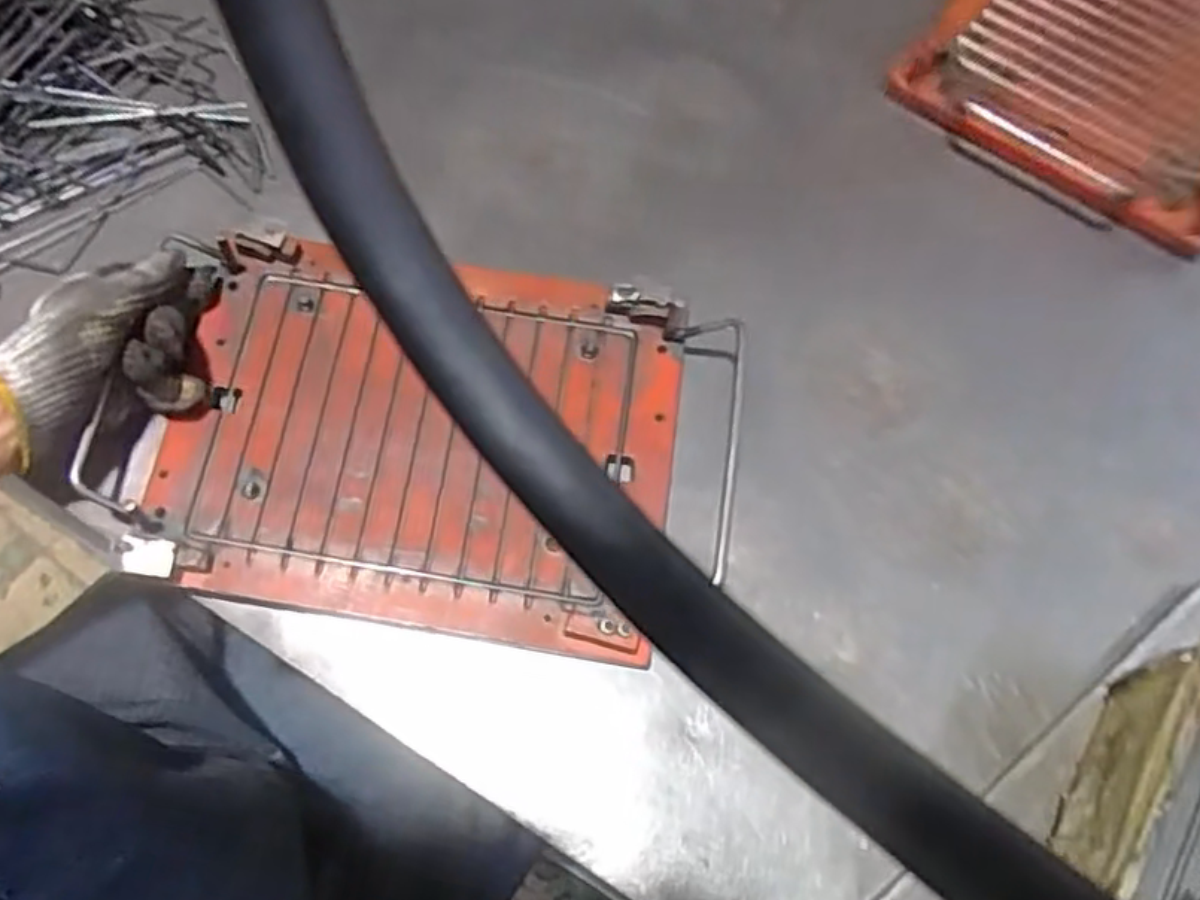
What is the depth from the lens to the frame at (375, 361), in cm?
53.1
